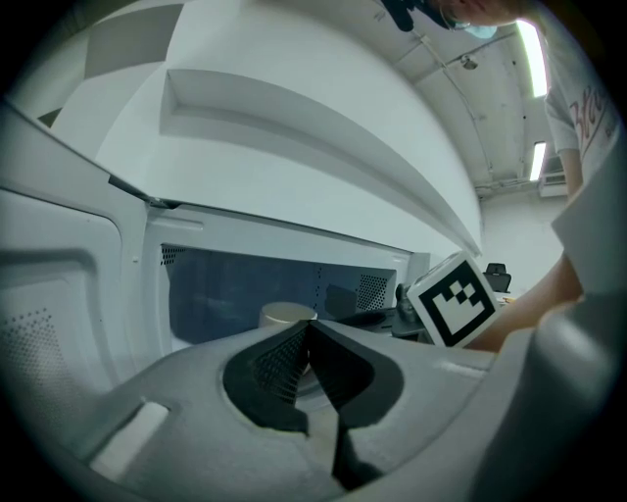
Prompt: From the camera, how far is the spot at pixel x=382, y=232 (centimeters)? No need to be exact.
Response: 71

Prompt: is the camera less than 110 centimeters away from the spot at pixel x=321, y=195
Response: yes

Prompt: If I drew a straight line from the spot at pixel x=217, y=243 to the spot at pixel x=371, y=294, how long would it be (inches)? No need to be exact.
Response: 10

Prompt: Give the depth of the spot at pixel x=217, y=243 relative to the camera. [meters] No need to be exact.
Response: 0.11

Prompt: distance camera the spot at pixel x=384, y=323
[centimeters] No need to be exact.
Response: 14

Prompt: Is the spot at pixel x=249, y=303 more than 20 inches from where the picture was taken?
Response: no

